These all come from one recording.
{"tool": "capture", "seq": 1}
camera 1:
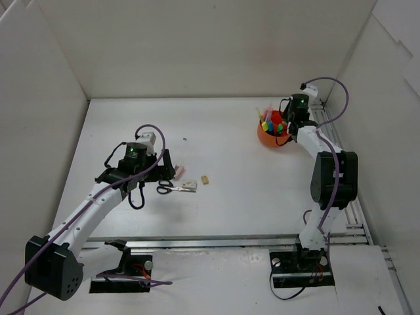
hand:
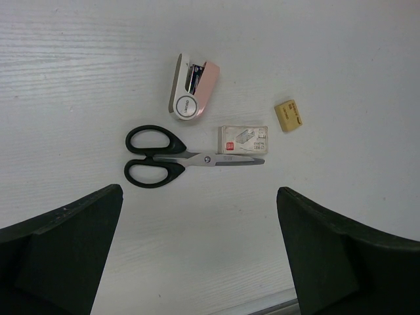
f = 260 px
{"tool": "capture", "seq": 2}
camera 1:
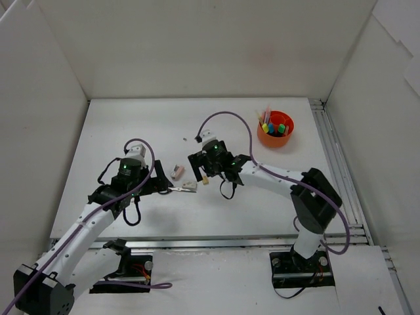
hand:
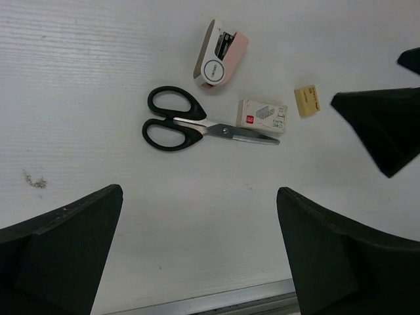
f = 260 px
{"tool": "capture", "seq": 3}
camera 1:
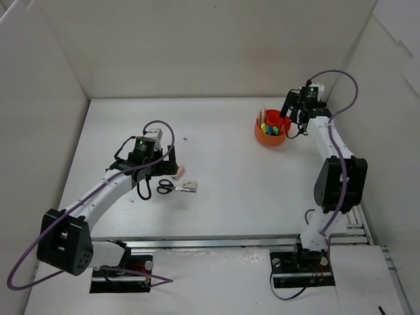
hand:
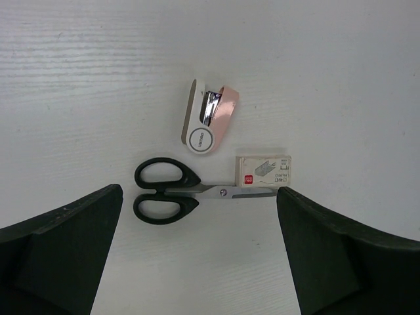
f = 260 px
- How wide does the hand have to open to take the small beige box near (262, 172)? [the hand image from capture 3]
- Approx. 3.0 centimetres.
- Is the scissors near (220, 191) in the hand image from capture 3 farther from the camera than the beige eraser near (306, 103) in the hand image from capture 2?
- No.
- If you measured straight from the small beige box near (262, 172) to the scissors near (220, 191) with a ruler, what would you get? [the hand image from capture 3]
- Approx. 4.6 centimetres.
